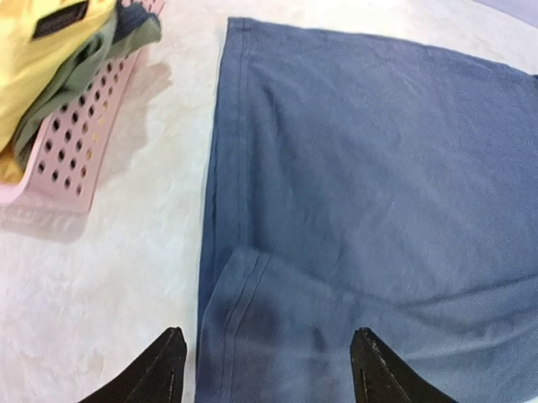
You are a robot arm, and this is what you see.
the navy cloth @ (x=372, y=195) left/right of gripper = right
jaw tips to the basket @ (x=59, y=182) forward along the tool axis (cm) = 8.6
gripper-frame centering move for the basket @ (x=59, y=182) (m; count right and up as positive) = (-0.141, 0.029)
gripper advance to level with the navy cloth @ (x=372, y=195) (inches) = 4.8
